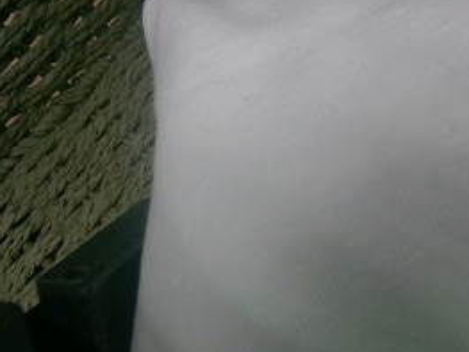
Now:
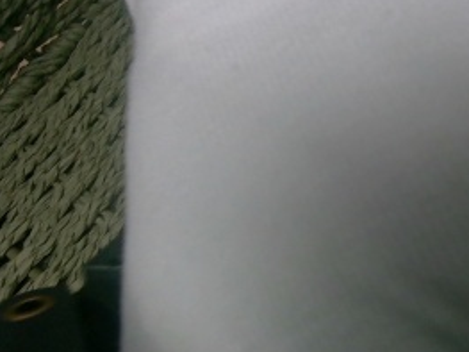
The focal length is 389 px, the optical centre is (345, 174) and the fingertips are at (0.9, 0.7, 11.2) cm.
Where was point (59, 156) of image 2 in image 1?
[88, 176]
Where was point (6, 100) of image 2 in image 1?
[40, 127]
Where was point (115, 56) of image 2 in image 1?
[137, 86]
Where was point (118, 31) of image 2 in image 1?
[140, 65]
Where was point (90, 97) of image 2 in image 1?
[115, 123]
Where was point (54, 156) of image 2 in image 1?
[83, 176]
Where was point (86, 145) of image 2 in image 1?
[112, 166]
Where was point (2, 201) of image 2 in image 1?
[37, 216]
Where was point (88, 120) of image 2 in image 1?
[113, 144]
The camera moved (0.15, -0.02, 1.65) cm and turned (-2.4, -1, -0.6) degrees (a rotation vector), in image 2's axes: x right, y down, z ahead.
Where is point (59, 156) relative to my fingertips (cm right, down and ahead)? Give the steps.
Same point in image 1: (88, 176)
Lens distortion: small
Corrected for the turn = (88, 176) rotated by (2.4, 1, 0.6) degrees = (98, 157)
Disparity in x = 98 - 59 = 39 px
Pixels from centre = 98 - 345 = -247 px
Depth = (focal length · move right - pixels from centre · move ahead) / disparity = (389 · 0.15 - (-247) · 1.65) / 39 = (58.35 - (-407.55)) / 39 = 465.9 / 39 = 11.9 cm
Right of the camera = (x - centre x) · depth / focal length = (59 - 345) · 11.9 / 389 = -8.7 cm
Down from the camera = (y - centre y) · depth / focal length = (156 - 174) · 11.9 / 389 = -0.6 cm
Offset = (right, down, depth) - fingertips = (-8.7, -0.6, 11.9) - (0.9, 0.7, 11.2) = (-9.6, -1.3, 0.7) cm
Is that point where the fingertips would close? no
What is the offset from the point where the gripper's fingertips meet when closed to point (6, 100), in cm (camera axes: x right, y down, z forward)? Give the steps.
Same point in image 1: (40, 127)
Lens distortion: small
Corrected for the turn = (40, 127) rotated by (2.4, 1, 0.6) degrees = (50, 108)
Disparity in x = 50 - 6 = 44 px
Pixels from centre = 50 - 345 = -295 px
Depth = (focal length · move right - pixels from centre · move ahead) / disparity = (389 · 0.15 - (-295) · 1.65) / 44 = (58.35 - (-486.75)) / 44 = 545.1 / 44 = 12.4 cm
Right of the camera = (x - centre x) · depth / focal length = (6 - 345) · 12.4 / 389 = -10.8 cm
Down from the camera = (y - centre y) · depth / focal length = (100 - 174) · 12.4 / 389 = -2.4 cm
Offset = (right, down, depth) - fingertips = (-10.8, -2.4, 12.4) - (0.9, 0.7, 11.2) = (-11.7, -3.1, 1.2) cm
Is that point where the fingertips would close? no
